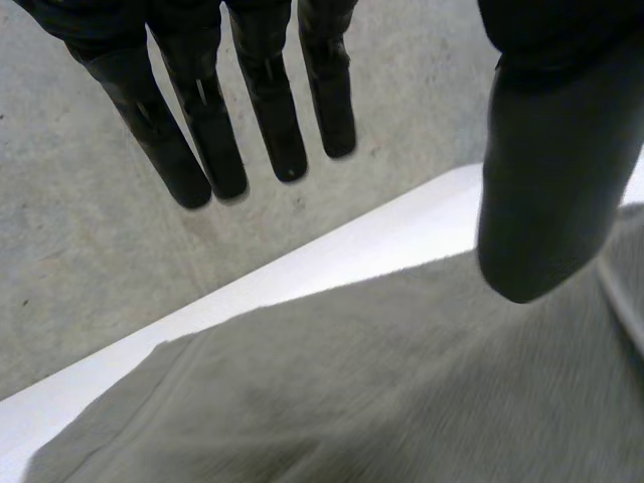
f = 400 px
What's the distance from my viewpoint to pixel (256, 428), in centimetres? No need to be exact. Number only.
27
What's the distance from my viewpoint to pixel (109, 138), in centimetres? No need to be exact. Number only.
54
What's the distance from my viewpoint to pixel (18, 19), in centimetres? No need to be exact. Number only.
48
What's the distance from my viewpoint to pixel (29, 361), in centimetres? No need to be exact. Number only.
50
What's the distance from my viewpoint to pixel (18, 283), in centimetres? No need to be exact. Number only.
49
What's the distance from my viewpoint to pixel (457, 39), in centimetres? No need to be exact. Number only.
92
